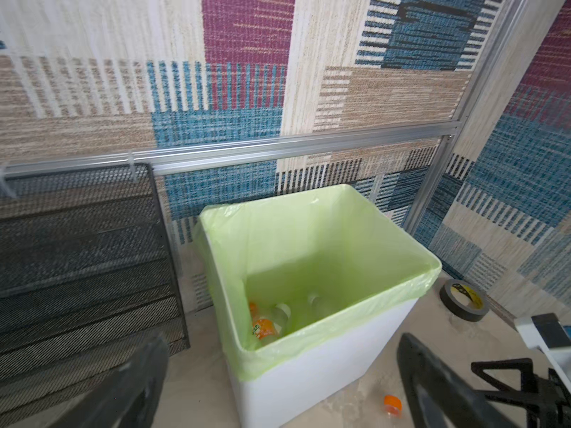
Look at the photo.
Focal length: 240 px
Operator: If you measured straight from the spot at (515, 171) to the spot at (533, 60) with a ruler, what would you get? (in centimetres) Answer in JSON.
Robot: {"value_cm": 23.5}
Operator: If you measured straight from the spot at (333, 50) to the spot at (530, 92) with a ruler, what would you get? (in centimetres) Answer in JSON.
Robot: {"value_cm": 50.4}
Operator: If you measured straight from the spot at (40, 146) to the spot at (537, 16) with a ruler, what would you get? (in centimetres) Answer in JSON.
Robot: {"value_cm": 94.1}
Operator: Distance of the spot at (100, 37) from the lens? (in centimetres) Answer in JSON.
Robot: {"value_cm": 26.4}
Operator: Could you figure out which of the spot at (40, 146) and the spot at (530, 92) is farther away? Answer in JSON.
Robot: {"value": "spot at (530, 92)"}
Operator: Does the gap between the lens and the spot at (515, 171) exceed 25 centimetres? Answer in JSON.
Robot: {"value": true}
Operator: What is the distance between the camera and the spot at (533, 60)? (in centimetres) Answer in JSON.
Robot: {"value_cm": 53.5}
